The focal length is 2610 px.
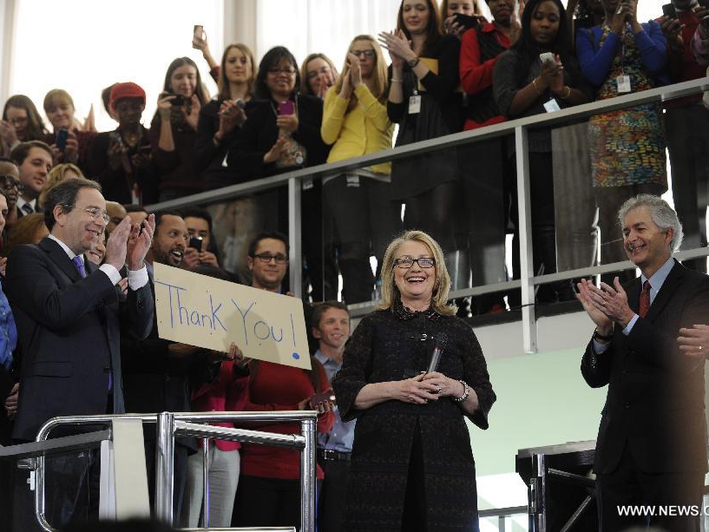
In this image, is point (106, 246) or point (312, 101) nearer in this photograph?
point (106, 246)

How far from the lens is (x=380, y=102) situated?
14.7 m

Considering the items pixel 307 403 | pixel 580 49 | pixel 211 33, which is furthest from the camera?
pixel 211 33

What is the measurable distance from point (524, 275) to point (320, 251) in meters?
1.66

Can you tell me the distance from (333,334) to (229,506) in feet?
5.49

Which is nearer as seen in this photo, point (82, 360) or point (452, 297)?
point (82, 360)

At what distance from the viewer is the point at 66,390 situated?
9.24 meters

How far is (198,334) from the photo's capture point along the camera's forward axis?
10.5 meters

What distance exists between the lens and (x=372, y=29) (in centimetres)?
2189

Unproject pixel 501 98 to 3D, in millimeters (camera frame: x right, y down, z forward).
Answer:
(777, -887, 13803)

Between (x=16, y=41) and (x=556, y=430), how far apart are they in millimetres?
9515

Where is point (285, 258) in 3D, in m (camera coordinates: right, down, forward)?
(-0.35, -0.04, 13.02)

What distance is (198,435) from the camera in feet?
27.5

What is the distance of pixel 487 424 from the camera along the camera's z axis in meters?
8.91

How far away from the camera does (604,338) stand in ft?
31.6

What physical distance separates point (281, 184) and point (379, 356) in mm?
6795

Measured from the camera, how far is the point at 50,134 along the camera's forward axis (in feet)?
57.8

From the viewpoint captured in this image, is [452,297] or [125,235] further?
[452,297]

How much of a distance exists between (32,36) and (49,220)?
52.6 ft

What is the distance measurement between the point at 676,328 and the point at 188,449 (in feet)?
7.14

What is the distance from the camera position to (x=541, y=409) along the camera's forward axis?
1765 centimetres

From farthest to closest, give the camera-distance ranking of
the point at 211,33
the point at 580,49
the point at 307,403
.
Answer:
the point at 211,33 → the point at 580,49 → the point at 307,403

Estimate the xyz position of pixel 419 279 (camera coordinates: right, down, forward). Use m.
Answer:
(0.23, 0.05, 9.04)
